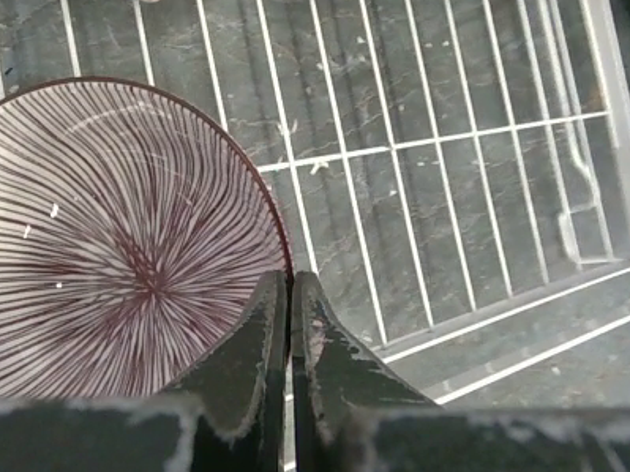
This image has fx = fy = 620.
From the lens, point (x=540, y=273) is about 38.2 centimeters away.
Between point (x=378, y=289) and point (x=515, y=278), the one lying at greater depth is point (x=515, y=278).
Of point (x=315, y=382) and point (x=425, y=180), the more remote from the camera is point (x=425, y=180).
The depth of point (x=357, y=130) is 32.4 centimeters.
The Euclidean distance from point (x=382, y=125) to point (x=357, y=130) measures 1.7 centimeters.
From the viewpoint of this photo, point (x=382, y=125) is 33.3 centimeters away.
